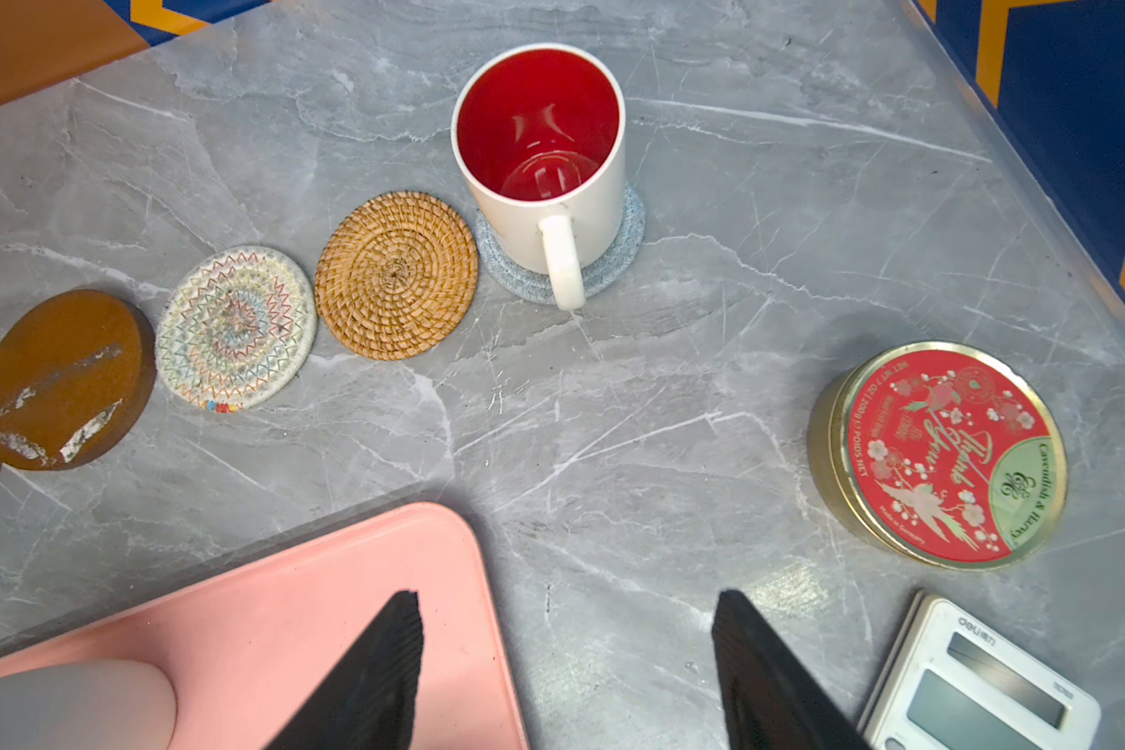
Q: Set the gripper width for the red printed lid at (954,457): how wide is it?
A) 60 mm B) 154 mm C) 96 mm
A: C
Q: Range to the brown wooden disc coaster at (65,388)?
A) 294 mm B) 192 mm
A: A
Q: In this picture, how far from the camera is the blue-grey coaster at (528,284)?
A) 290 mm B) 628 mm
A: A
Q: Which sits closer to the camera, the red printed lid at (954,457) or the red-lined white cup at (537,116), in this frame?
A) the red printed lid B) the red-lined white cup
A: A
